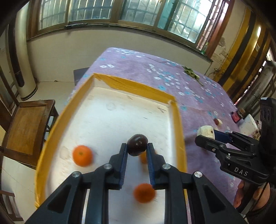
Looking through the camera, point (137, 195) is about 12.4 cm away.
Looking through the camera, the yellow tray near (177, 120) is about 22.7 cm away.
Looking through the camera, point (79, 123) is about 19.0 cm away.
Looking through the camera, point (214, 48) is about 87.9 cm away.
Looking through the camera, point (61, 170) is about 12.8 cm away.
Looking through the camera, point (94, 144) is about 17.7 cm away.
